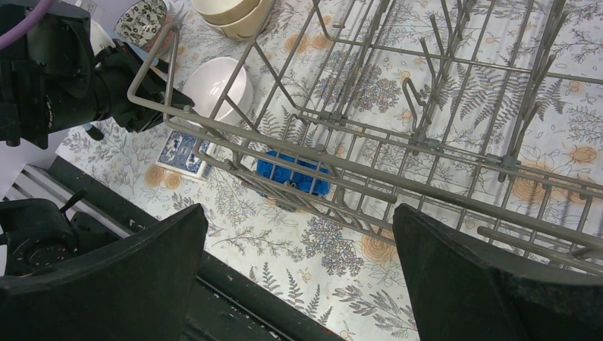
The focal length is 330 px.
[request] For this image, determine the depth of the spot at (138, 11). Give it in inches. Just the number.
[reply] 23.6
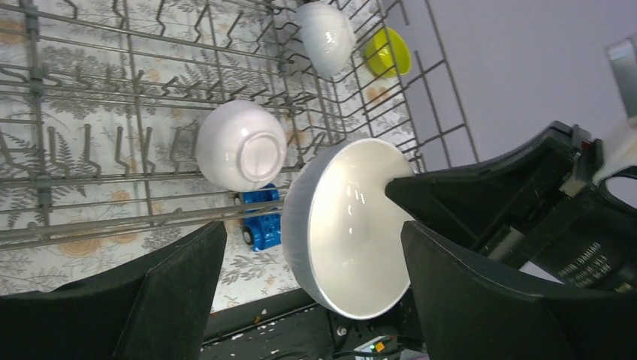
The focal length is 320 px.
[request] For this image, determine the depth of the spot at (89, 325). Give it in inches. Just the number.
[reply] 2.4
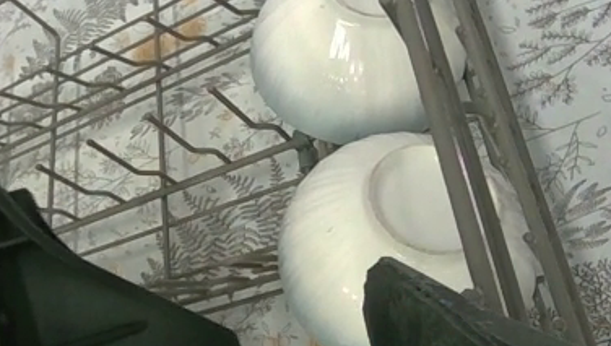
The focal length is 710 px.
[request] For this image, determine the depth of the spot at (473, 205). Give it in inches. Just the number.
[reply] 8.2
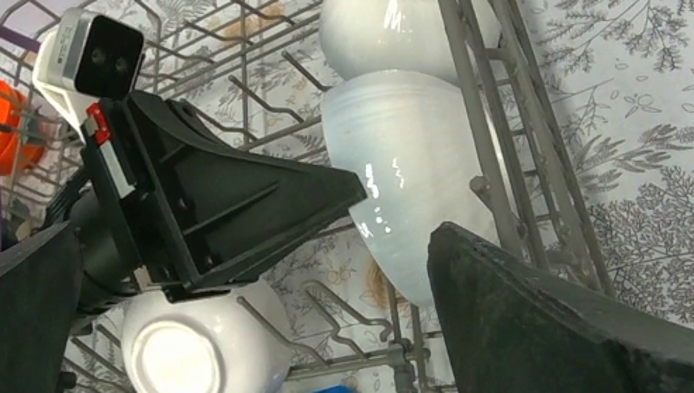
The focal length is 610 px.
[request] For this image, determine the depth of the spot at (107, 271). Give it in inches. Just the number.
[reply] 11.0
